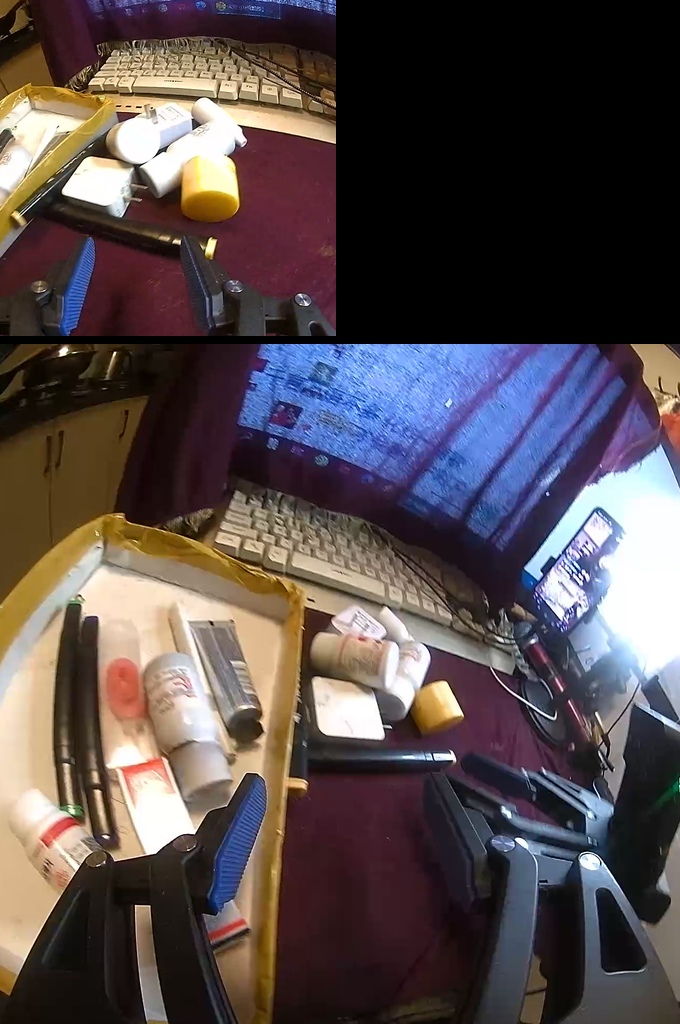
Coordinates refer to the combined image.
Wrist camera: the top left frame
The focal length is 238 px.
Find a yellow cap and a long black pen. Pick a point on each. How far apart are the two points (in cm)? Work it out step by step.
Yellow cap: pixel (210, 189), depth: about 14.0 cm
Long black pen: pixel (117, 227), depth: about 16.5 cm
Difference in the image plane: about 6.5 cm
Depth difference = 16.5 - 14.0 = 2.5 cm
Distance = sqrt(difference in the image plane^2 + depth difference^2) = sqrt(6.5^2 + 2.5^2) = 7.0 cm
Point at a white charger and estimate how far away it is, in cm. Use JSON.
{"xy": [100, 185], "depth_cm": 18.3}
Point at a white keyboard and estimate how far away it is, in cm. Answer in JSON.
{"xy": [206, 81], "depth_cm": 24.8}
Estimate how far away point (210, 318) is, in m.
0.066
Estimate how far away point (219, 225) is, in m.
0.161
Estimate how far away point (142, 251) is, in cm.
16.2
